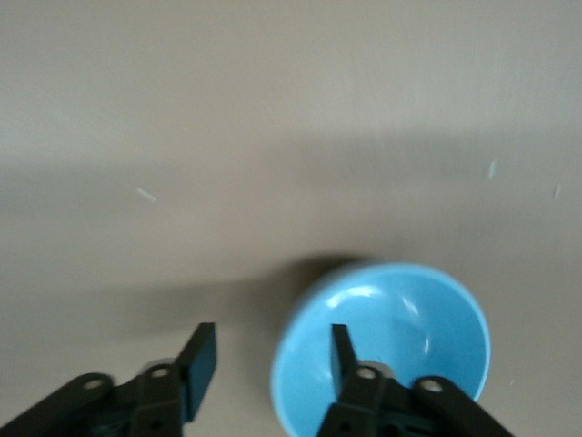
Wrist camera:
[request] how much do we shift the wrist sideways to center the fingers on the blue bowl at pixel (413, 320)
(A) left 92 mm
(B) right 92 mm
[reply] (B)
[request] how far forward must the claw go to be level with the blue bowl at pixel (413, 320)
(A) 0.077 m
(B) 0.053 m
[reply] (A)
